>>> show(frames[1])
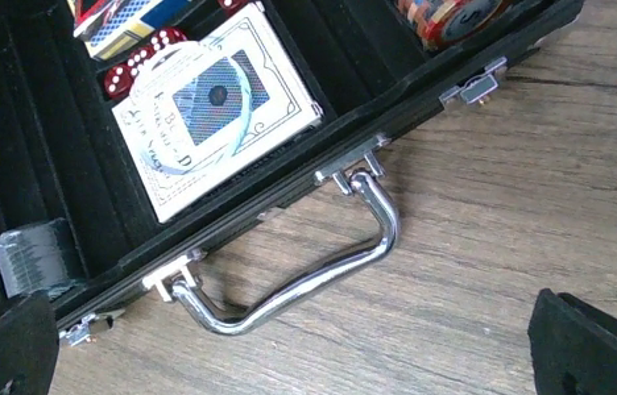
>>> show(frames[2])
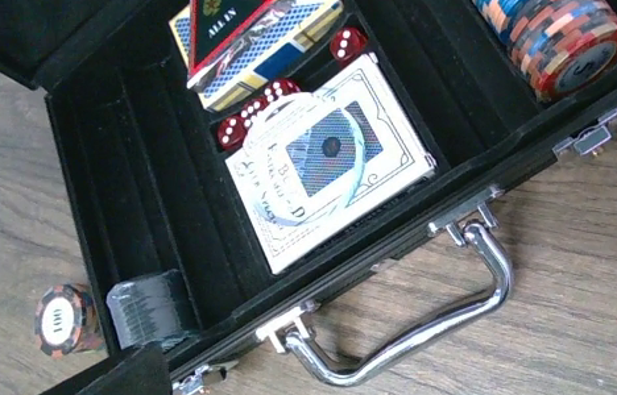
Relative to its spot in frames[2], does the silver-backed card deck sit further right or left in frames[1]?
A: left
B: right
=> A
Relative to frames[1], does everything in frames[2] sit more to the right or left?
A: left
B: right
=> B
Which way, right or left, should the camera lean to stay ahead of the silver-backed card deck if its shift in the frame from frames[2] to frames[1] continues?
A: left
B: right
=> A
